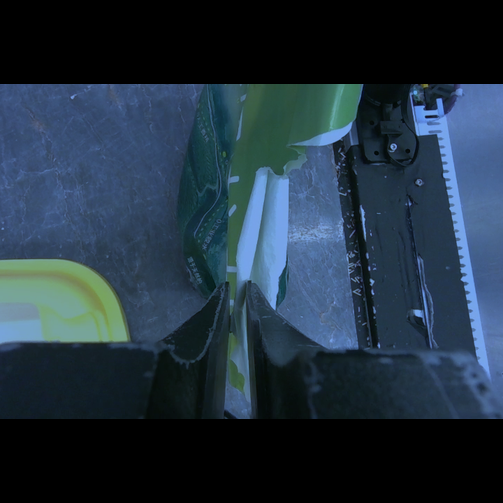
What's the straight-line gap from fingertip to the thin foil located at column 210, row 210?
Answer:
9.9 centimetres
